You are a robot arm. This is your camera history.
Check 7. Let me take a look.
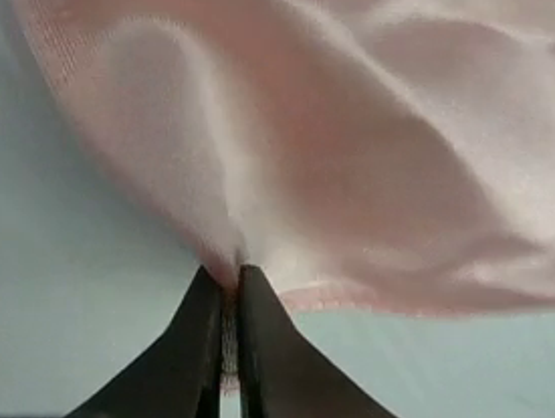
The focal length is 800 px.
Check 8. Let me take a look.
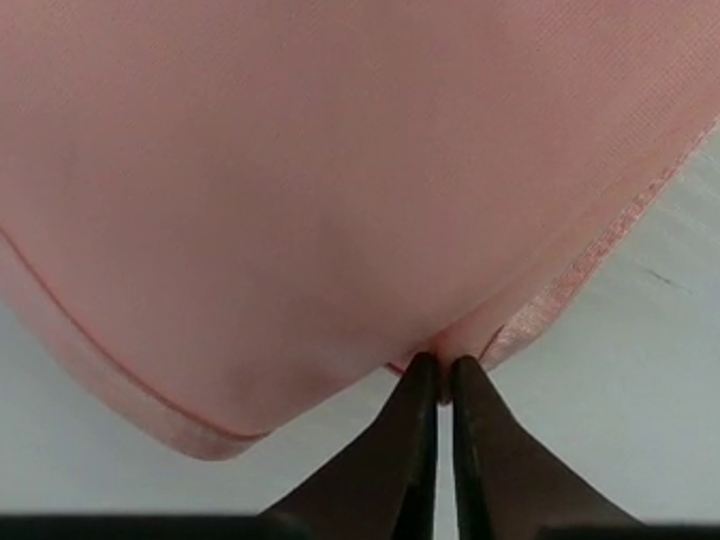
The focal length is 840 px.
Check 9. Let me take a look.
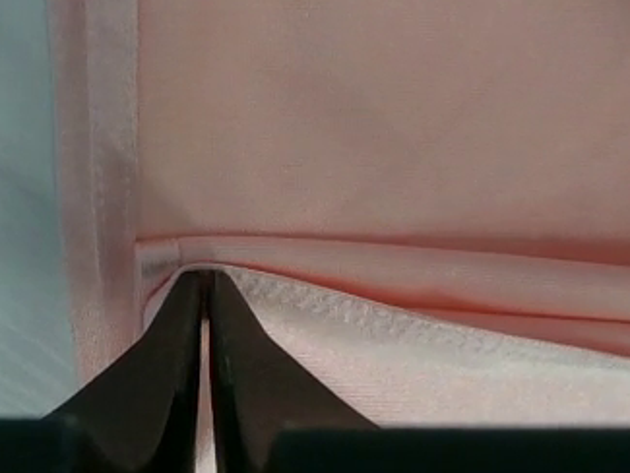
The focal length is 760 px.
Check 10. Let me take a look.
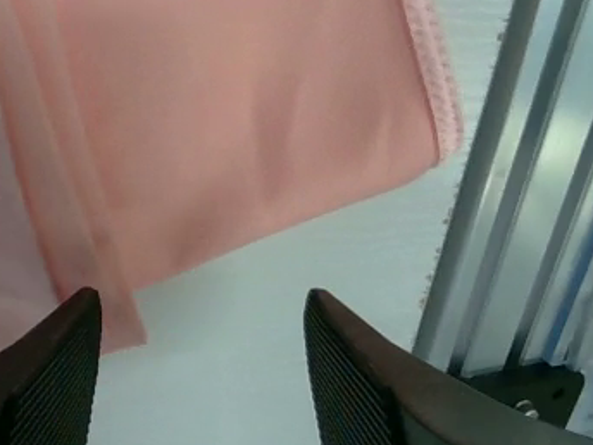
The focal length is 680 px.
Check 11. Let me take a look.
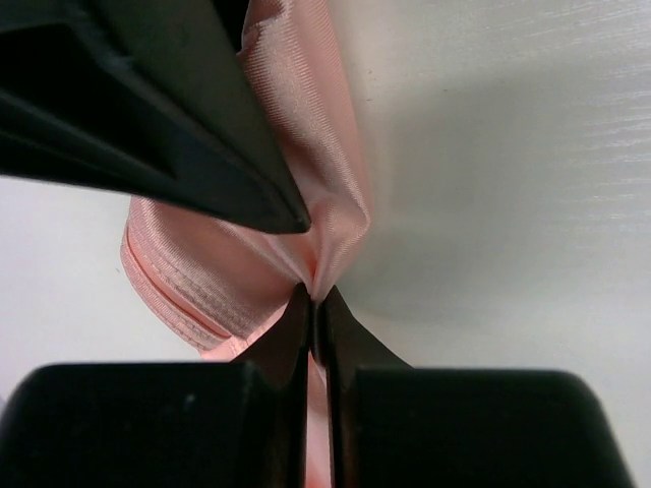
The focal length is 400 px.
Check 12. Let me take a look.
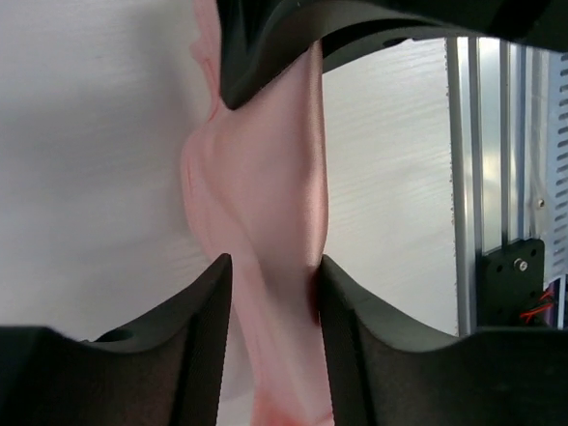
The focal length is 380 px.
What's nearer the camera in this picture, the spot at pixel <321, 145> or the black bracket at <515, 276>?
Out of the spot at pixel <321, 145> and the black bracket at <515, 276>, closest to the camera is the spot at pixel <321, 145>.
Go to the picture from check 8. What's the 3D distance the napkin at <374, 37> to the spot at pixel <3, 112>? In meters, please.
A straight line from the napkin at <374, 37> to the spot at pixel <3, 112> would be 0.062m long.
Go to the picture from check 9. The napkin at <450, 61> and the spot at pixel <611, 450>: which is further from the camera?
Between the spot at pixel <611, 450> and the napkin at <450, 61>, the one that lies farther from the camera is the napkin at <450, 61>.
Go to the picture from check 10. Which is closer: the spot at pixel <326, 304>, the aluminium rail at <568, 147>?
Comparing the spot at pixel <326, 304> and the aluminium rail at <568, 147>, the smaller distance from the camera belongs to the spot at pixel <326, 304>.
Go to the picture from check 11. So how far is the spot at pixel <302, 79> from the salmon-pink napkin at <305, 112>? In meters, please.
A string stretched from the spot at pixel <302, 79> to the salmon-pink napkin at <305, 112> would measure 0.008m.
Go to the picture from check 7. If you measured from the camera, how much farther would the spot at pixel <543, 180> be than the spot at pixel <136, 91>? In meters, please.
With the spot at pixel <136, 91> set to zero depth, the spot at pixel <543, 180> sits at 0.030m.
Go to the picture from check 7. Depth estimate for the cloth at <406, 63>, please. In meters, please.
The camera is separated from the cloth at <406, 63> by 0.132m.
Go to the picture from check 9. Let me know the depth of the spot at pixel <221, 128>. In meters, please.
The spot at pixel <221, 128> is at a depth of 0.138m.
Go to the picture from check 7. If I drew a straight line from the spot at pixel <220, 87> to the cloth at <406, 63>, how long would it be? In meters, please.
Straight-line distance, the spot at pixel <220, 87> to the cloth at <406, 63>: 0.031m.
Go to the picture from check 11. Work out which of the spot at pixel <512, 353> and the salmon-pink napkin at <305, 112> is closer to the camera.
Checking the spot at pixel <512, 353> against the salmon-pink napkin at <305, 112>, the one with less depth is the salmon-pink napkin at <305, 112>.
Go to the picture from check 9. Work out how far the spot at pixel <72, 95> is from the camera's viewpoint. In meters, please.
The depth at the spot at pixel <72, 95> is 0.128m.
